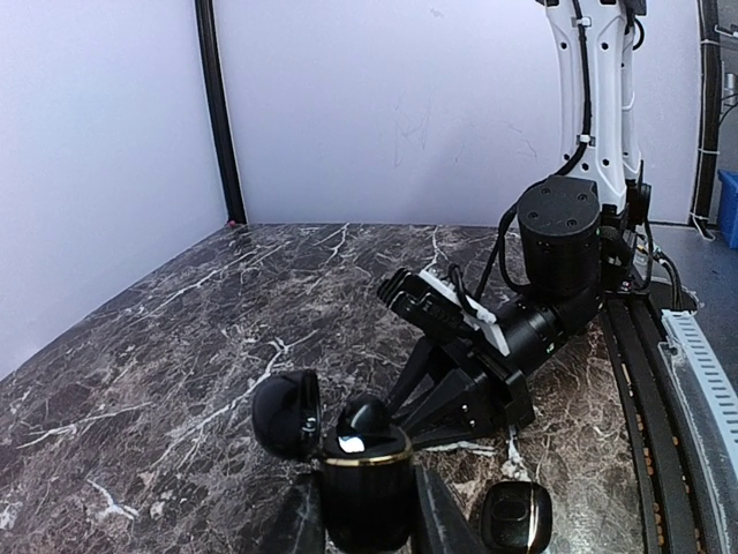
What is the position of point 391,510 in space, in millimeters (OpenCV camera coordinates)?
(7, 49, 74)

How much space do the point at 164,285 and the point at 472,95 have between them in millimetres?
626

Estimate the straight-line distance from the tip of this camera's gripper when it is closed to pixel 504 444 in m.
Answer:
0.21

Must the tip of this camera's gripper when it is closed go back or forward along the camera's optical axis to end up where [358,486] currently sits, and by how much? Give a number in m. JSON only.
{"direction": "back", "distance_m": 0.019}

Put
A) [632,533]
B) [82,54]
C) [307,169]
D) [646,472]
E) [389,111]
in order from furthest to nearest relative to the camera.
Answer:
[307,169]
[389,111]
[82,54]
[646,472]
[632,533]

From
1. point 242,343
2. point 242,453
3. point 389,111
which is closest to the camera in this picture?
point 242,453

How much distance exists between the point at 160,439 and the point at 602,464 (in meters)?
0.36

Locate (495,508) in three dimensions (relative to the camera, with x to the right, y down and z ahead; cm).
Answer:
(2.8, 4.7, 6.9)

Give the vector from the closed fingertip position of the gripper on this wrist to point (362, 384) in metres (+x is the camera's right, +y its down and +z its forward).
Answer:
(0.000, 0.041, 0.254)

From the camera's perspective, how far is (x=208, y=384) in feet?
1.19

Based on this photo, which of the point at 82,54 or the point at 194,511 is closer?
the point at 194,511

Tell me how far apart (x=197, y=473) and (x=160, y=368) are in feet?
0.55

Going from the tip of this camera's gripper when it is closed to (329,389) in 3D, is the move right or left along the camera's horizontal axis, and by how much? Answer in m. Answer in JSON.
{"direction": "left", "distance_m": 0.030}

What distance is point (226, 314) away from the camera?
49.0 cm

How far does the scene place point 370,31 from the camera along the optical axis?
648 millimetres

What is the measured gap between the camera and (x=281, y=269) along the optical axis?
596 millimetres

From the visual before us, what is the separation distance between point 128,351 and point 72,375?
82mm

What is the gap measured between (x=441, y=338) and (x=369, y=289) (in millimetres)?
268

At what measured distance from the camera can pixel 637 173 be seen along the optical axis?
36.3cm

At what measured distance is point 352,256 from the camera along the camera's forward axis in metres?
0.61

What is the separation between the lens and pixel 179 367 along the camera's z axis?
392 mm

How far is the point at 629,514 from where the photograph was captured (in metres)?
0.18

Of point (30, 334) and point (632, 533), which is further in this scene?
point (30, 334)

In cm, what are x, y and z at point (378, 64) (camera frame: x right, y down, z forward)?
(3.6, -40.5, 67.3)

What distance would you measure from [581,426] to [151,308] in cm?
55.0

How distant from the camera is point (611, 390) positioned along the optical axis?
0.29 meters

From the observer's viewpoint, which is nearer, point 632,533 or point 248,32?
point 632,533
